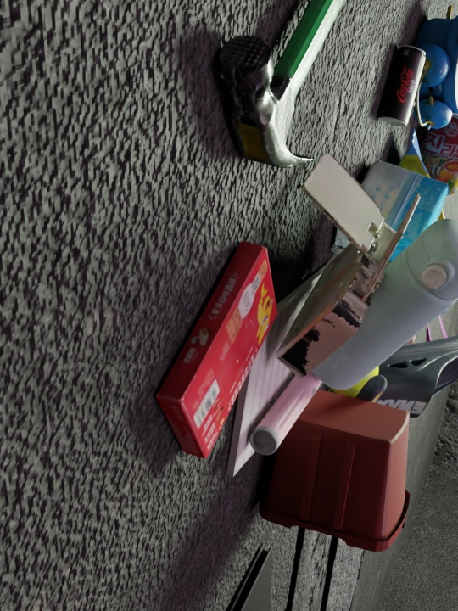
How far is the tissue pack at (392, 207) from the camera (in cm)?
83.2
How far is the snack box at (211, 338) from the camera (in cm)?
55.3
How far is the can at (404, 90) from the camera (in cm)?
84.6
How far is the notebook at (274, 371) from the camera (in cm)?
73.8
